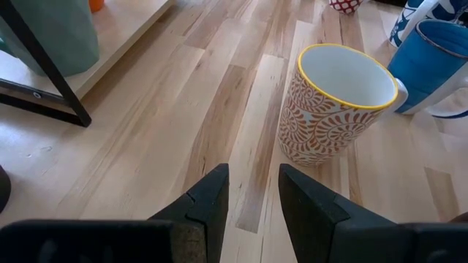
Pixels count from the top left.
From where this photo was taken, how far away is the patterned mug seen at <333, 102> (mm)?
About 179 millimeters
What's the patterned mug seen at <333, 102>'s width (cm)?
About 8.4 centimeters
